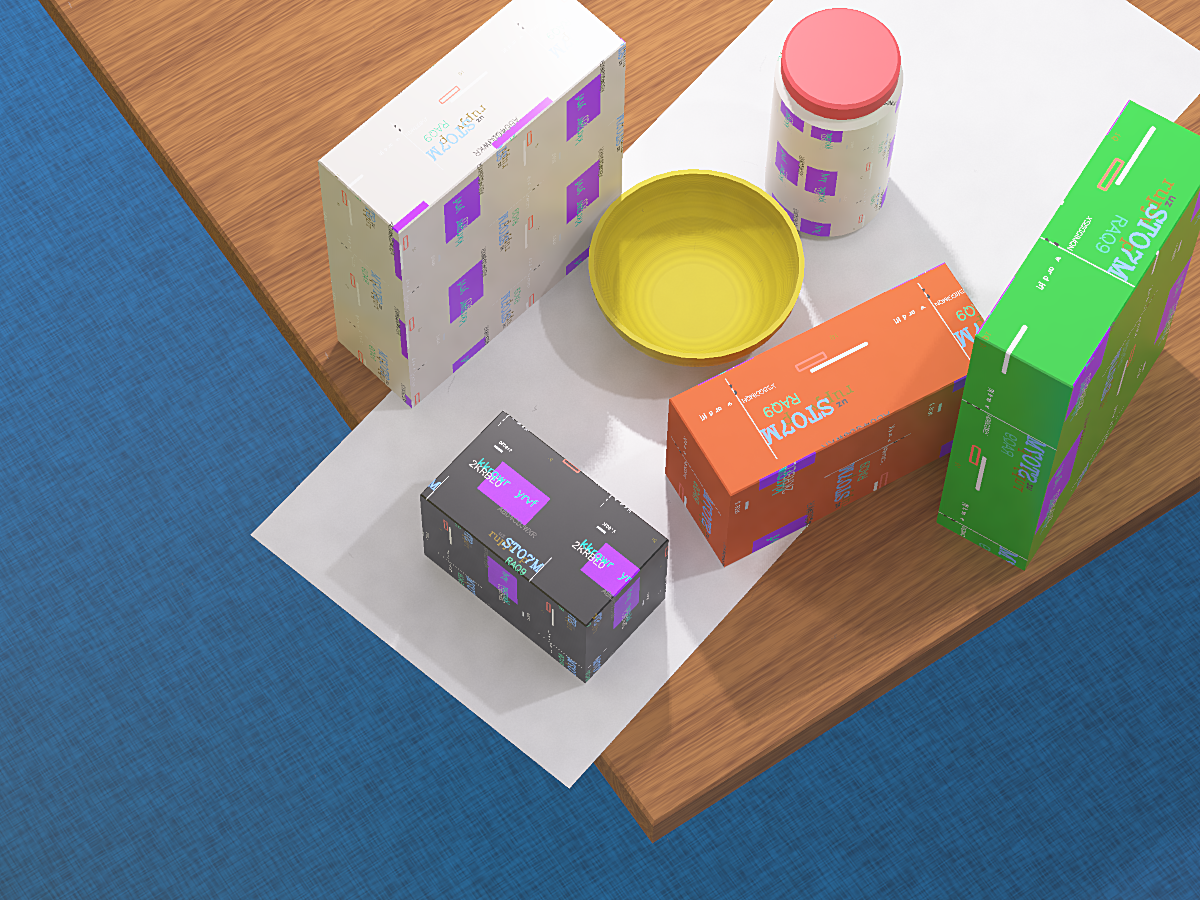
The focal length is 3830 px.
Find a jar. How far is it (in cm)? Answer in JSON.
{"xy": [834, 121], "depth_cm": 209.0}
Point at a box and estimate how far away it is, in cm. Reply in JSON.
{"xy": [544, 546], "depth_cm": 203.0}
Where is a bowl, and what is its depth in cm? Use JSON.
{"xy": [696, 267], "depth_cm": 219.0}
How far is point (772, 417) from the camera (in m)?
2.049
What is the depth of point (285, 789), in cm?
303.1
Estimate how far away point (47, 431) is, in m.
3.168
